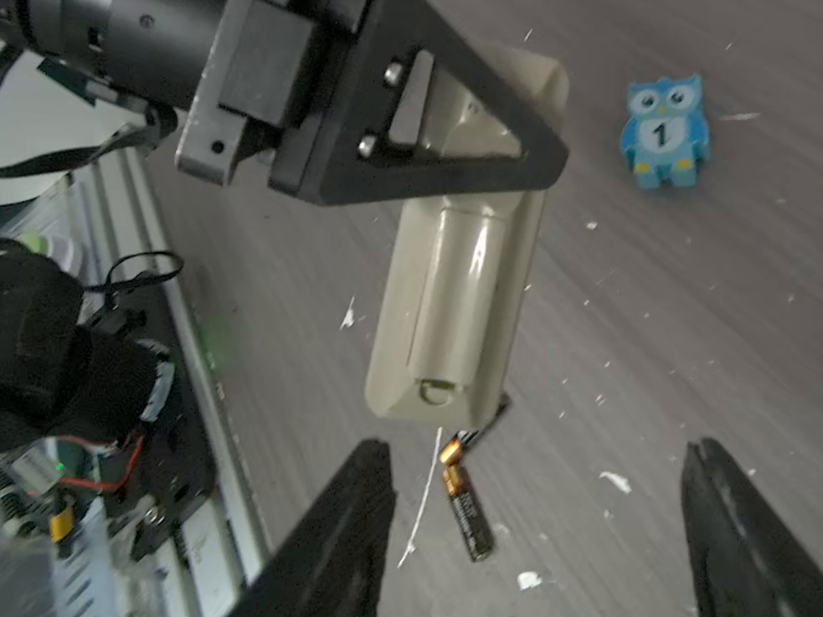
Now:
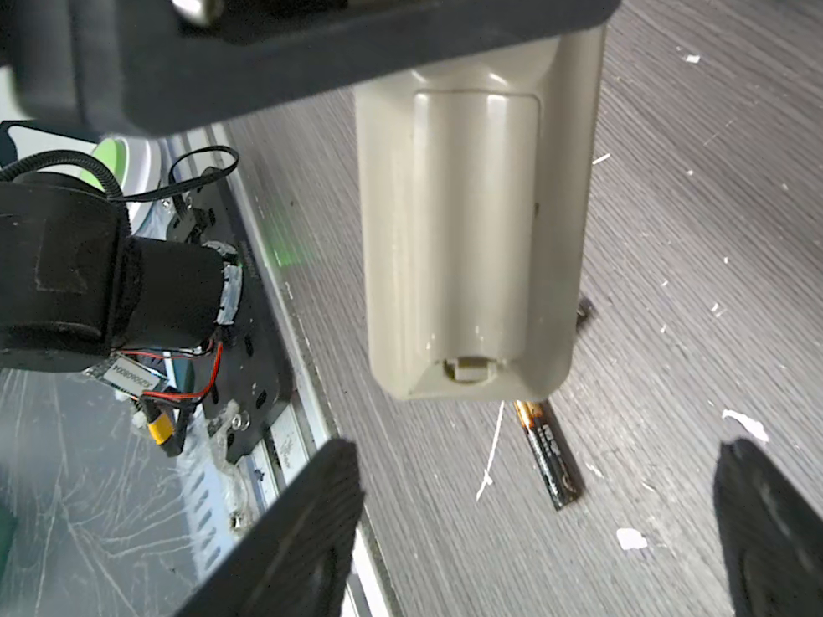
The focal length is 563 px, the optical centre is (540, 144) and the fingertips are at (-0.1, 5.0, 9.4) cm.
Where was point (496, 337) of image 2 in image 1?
[459, 369]
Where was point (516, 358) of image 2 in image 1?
[468, 387]
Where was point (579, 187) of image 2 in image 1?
[521, 281]
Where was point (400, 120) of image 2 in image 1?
[429, 223]
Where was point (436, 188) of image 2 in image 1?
[441, 268]
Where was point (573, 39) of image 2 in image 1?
[530, 194]
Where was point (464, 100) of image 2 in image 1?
[467, 217]
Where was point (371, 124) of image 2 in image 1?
[410, 223]
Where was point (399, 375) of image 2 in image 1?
[387, 394]
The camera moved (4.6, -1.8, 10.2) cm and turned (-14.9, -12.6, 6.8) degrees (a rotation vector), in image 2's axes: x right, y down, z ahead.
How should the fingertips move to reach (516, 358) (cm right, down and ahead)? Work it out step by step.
Match in image 1: (468, 387)
Lens distortion: small, but non-square pixels can throw off triangulation
Estimated depth ≈ 12.5 cm
Right of the camera ≈ -0.5 cm
Down from the camera ≈ 4.4 cm
Offset = (right, down, depth) − fingertips = (-0.5, 4.4, 12.5) − (-0.1, 5.0, 9.4) = (-0.4, -0.6, 3.1) cm
Would closing now pinch that exact spot? no
